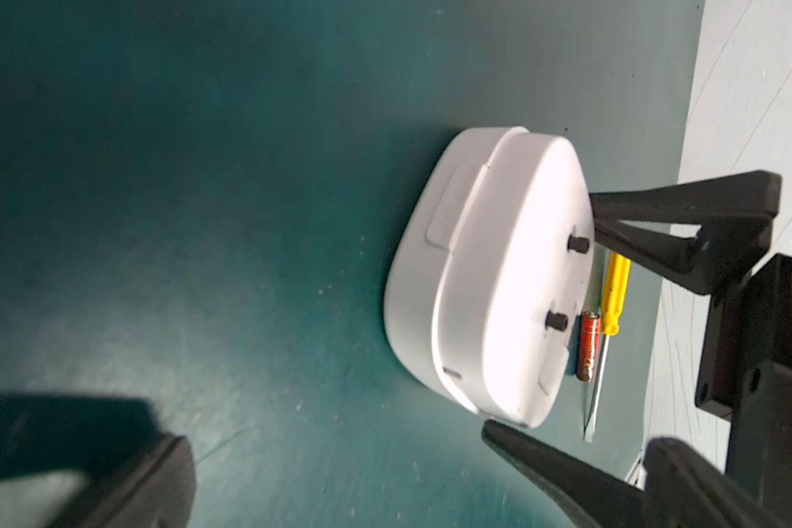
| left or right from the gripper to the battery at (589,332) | right |
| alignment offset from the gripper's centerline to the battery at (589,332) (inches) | right by 4.9 and down by 5.8 |
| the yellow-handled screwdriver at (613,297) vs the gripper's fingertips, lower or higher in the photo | higher |
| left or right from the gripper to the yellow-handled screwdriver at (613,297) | right |
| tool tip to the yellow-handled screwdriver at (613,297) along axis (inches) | 9.6 |
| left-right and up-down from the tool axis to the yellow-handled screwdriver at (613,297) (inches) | right by 6.2 and down by 5.9 |
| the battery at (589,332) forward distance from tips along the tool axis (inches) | 8.0 |
